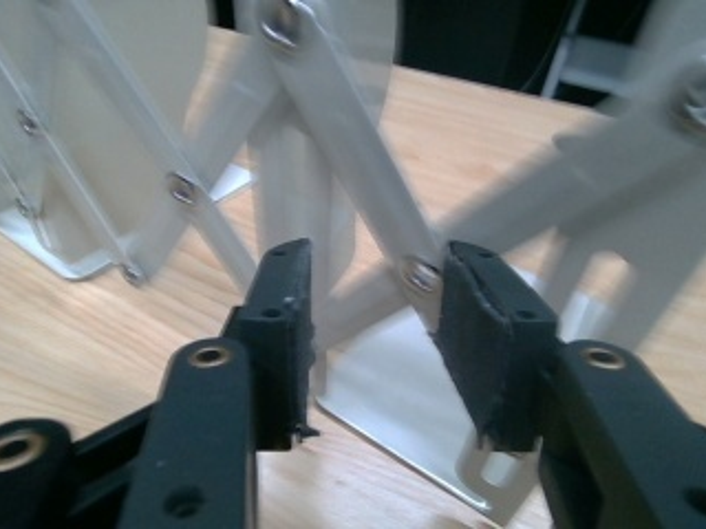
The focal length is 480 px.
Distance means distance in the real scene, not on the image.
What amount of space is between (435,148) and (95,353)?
10.72 inches

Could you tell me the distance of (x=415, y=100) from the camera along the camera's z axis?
43.7 centimetres

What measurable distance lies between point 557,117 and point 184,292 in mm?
359

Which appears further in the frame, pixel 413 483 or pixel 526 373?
pixel 413 483

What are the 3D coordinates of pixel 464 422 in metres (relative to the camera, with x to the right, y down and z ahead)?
(0.045, 0.064, 0.194)

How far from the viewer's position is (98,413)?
184mm

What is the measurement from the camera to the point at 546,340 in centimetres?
7.4

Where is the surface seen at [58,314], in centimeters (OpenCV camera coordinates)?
(-13.9, 2.3, 22.0)

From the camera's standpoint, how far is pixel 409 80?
0.473 meters

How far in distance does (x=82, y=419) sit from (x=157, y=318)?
2.18 inches

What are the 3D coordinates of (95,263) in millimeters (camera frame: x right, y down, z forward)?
(-131, -1, 240)

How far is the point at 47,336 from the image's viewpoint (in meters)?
0.210

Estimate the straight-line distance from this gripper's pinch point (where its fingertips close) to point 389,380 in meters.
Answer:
0.104

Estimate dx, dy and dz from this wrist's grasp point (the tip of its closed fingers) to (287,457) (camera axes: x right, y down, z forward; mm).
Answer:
(-30, 65, 65)

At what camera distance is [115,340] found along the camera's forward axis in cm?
21.1

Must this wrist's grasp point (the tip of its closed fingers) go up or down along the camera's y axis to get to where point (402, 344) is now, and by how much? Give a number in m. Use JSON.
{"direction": "down", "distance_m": 0.031}

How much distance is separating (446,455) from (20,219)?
0.250 m

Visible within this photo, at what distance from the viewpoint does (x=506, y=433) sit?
0.080 meters

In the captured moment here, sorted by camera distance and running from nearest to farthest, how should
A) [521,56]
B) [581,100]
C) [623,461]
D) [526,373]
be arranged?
[623,461], [526,373], [521,56], [581,100]

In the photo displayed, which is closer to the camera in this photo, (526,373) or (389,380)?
(526,373)

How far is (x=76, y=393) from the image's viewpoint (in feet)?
0.623

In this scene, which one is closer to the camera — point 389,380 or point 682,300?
point 389,380

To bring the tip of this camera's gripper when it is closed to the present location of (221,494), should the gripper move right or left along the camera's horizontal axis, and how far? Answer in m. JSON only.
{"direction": "left", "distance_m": 0.019}

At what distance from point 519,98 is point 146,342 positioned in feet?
1.319

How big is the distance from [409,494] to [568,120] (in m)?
0.374

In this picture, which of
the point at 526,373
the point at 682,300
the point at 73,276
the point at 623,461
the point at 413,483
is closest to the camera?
the point at 623,461

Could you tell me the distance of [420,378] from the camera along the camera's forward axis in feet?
0.687
